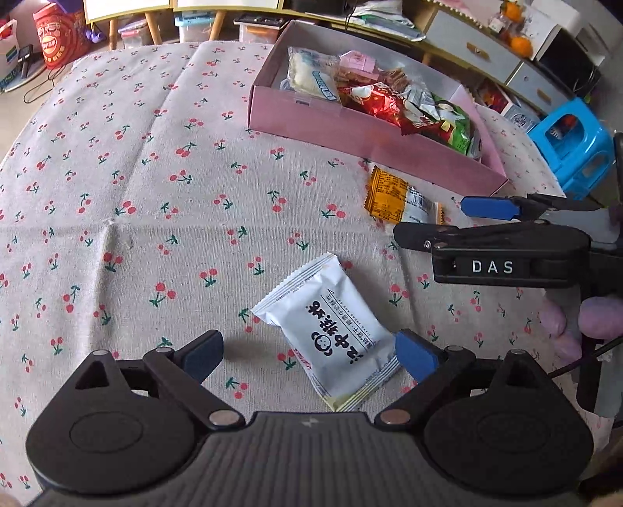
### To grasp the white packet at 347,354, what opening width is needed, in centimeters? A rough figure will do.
5

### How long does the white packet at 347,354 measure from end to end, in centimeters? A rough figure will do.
9

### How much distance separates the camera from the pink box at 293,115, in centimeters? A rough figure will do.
21

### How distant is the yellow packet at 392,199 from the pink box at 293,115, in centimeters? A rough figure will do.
10

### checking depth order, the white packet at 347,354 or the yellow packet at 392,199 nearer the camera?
white packet

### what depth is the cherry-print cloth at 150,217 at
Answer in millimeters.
176

